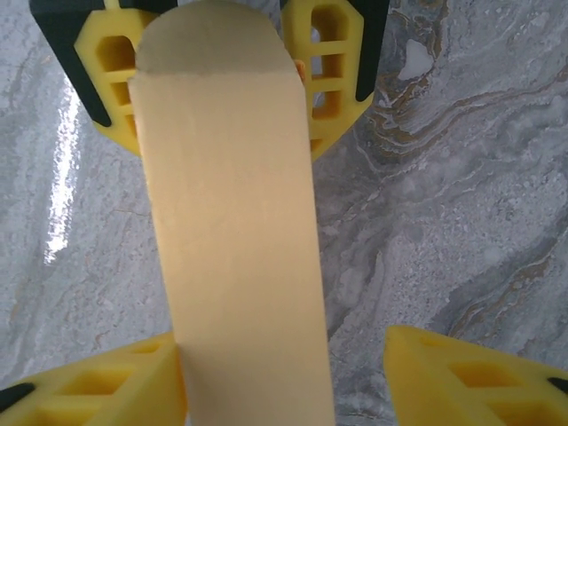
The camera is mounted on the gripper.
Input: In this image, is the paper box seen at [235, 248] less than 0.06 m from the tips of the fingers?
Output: yes
